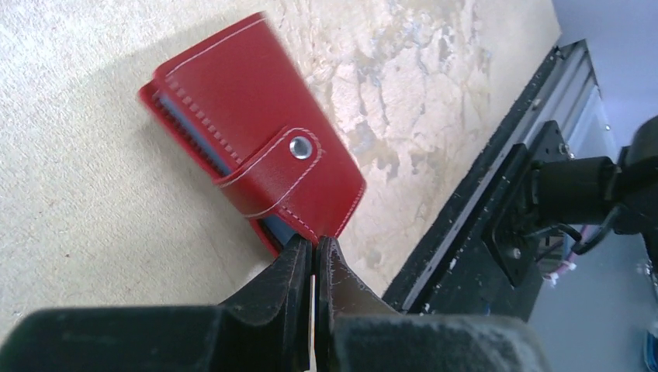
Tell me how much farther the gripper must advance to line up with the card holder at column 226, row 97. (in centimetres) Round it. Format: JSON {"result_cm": 3}
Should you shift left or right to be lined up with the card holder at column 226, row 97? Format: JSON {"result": "left"}
